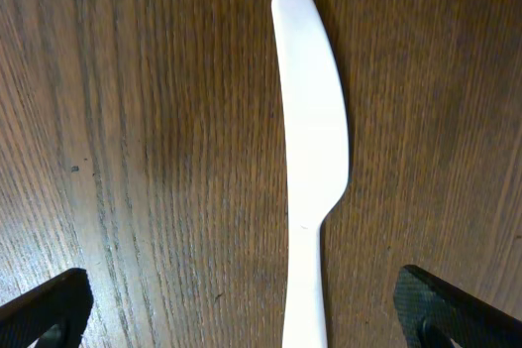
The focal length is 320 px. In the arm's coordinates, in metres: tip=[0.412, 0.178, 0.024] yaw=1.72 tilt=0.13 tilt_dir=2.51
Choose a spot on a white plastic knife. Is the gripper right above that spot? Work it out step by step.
White plastic knife: pixel (316, 126)
Where the gripper would land: (235, 225)
Error right in the picture ≈ 0.028 m
Error up in the picture ≈ 0.040 m
Picture right, in the arm's axes = (cos(yaw), sin(yaw)) = (cos(1.72), sin(1.72)) = (-0.149, 0.989)
Picture up, in the arm's axes = (-sin(yaw), cos(yaw)) = (-0.989, -0.149)
Move = error right × picture right + error up × picture up = 0.028 × (-0.149, 0.989) + 0.040 × (-0.989, -0.149) = (-0.044, 0.022) m
Goal = tip + move = (0.412, 0.178) + (-0.044, 0.022) = (0.368, 0.200) m
Length of the move = √((-0.044)² + 0.022²) = 0.049 m
Lined up (within 0.02 m)? 0.049 ≥ 0.02, so no
